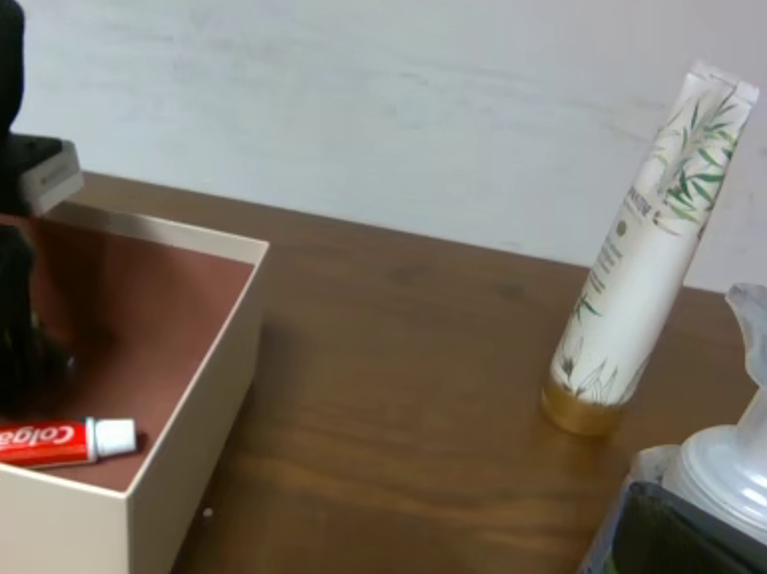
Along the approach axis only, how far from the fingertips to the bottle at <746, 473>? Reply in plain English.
Ignoring sideways offset, the bottle at <746, 473> is ahead of the fingertips along the gripper's axis by 7.5 cm.
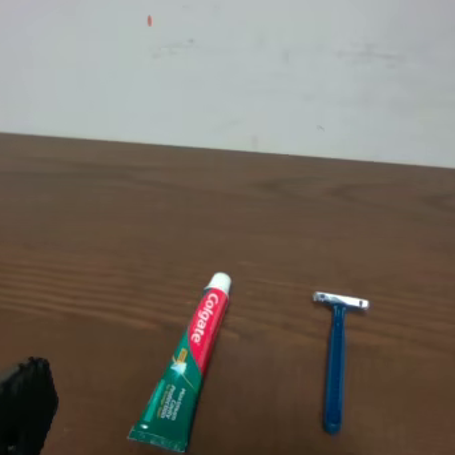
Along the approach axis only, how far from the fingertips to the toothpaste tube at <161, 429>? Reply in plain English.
Ignoring sideways offset, the toothpaste tube at <161, 429> is ahead of the fingertips along the gripper's axis by 10.3 cm.
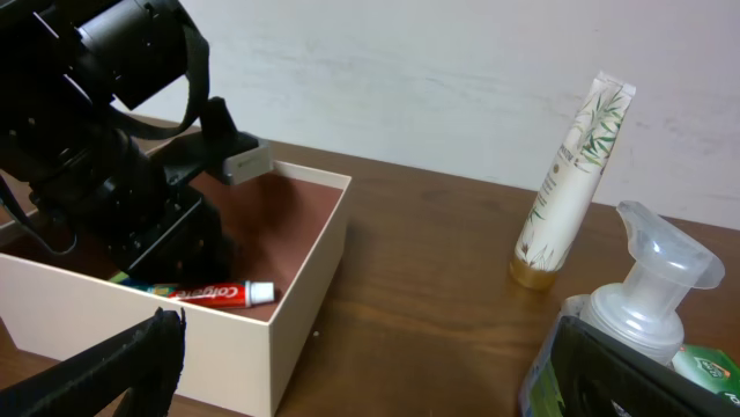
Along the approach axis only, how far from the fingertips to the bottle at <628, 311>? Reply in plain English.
Ignoring sideways offset, the bottle at <628, 311> is ahead of the fingertips along the gripper's axis by 7.5 cm.
